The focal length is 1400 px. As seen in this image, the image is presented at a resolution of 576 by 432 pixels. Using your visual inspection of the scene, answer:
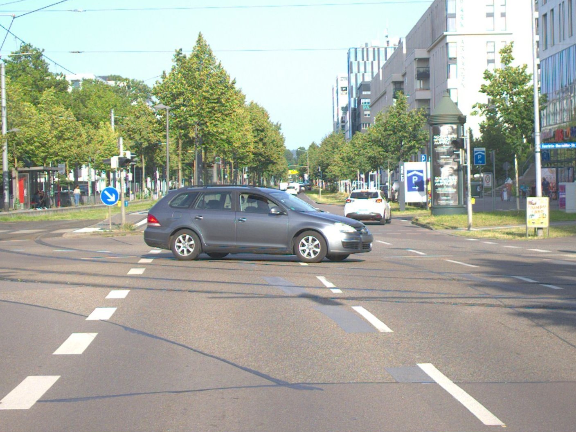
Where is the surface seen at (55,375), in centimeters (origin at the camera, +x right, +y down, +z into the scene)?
(-182, 124, 1102)

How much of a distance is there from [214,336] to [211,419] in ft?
15.2

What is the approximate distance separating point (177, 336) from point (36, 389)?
345 cm

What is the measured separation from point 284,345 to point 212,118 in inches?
2456

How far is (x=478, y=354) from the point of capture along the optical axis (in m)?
12.1

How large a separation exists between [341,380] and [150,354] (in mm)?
2302

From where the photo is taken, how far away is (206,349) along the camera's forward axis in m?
12.6

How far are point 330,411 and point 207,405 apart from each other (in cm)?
85

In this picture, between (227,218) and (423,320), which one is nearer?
(423,320)

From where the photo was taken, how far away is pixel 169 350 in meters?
12.5

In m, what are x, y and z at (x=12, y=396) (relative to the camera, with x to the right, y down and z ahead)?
(-1.97, 1.28, 10.07)

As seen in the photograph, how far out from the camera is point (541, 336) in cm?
1330

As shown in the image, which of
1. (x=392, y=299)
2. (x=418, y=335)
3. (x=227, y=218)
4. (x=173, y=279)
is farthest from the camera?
(x=227, y=218)

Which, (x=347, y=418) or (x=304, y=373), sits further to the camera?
(x=304, y=373)

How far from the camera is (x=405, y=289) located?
19113 mm

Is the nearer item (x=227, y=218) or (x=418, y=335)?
(x=418, y=335)

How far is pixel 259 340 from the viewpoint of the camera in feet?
43.1

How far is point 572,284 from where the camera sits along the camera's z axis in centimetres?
2017

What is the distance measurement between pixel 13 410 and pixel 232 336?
4.39m

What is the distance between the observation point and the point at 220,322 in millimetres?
14731

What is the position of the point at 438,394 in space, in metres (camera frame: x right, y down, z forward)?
(1.07, 1.27, 10.00)

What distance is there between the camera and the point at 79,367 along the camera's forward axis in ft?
37.6

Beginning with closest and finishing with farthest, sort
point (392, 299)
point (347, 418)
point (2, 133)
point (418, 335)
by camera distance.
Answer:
1. point (347, 418)
2. point (418, 335)
3. point (392, 299)
4. point (2, 133)
